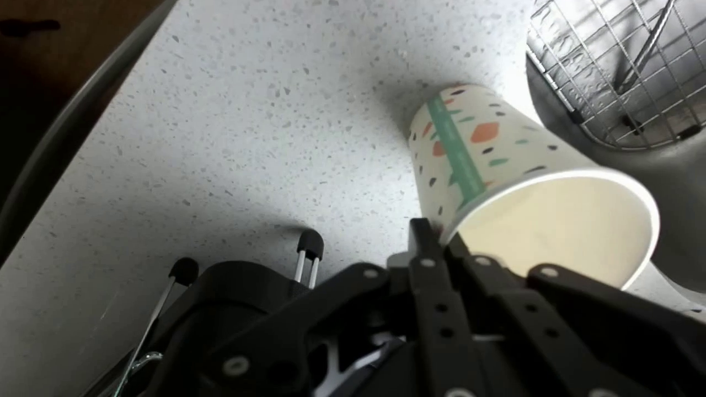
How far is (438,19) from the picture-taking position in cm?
20.2

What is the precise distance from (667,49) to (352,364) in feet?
1.653

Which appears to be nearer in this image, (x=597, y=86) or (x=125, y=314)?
(x=125, y=314)

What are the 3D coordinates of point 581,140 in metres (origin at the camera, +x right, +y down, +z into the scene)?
(0.270, -0.071, 0.487)

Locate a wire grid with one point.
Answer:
[602,72]

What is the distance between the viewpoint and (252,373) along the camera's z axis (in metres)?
0.083

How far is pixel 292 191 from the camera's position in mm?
275

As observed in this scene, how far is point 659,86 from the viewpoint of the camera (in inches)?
17.93

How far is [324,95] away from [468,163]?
10.8 cm

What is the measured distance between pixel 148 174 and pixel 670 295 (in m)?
0.417

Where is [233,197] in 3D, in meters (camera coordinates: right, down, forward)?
(-0.085, -0.002, 0.282)

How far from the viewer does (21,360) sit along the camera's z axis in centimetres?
43.7

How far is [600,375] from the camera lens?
0.243ft

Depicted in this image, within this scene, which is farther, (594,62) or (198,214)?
(594,62)

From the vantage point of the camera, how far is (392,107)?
0.764 feet

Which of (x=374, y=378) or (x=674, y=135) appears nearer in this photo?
(x=374, y=378)

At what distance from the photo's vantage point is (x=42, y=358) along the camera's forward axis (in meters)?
0.433

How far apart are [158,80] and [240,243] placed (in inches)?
5.22
